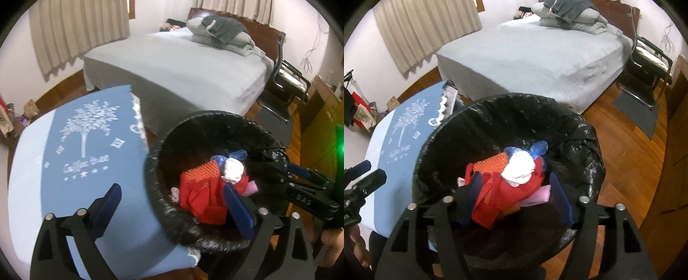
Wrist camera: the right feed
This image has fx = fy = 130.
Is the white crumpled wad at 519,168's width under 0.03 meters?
No.
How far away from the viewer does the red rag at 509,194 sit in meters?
About 0.247 meters.
